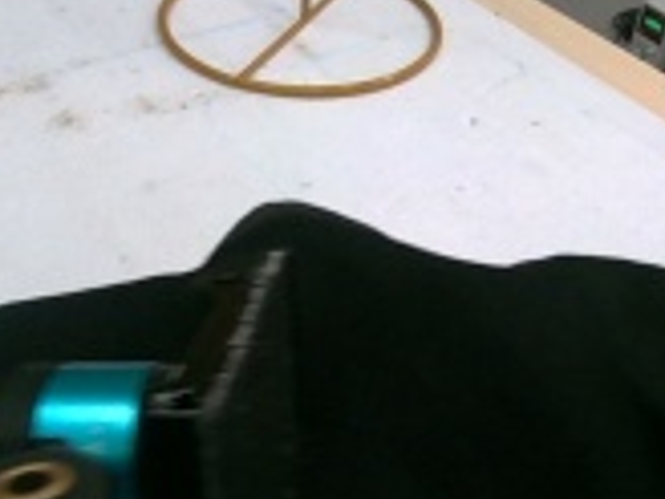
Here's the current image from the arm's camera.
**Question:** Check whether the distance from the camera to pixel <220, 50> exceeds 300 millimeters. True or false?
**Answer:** True.

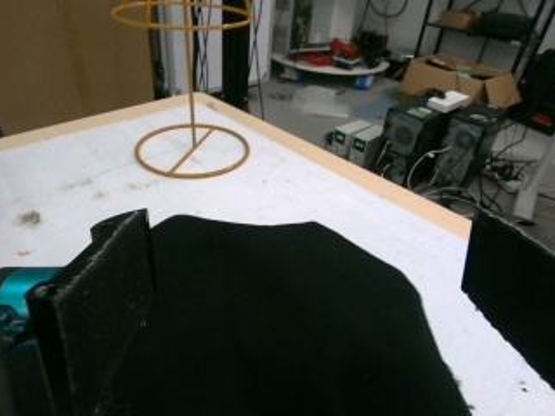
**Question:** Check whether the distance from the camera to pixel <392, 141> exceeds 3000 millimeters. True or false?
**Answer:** False.

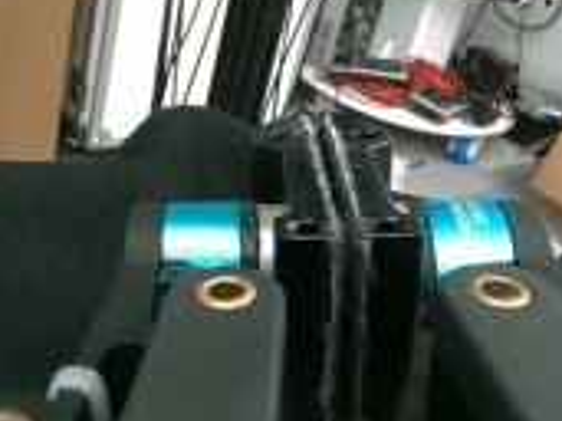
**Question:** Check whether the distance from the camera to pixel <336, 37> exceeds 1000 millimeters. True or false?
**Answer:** True.

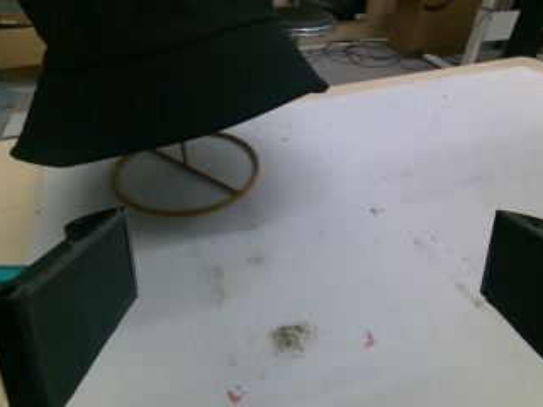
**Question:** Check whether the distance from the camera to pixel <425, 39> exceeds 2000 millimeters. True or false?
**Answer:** True.

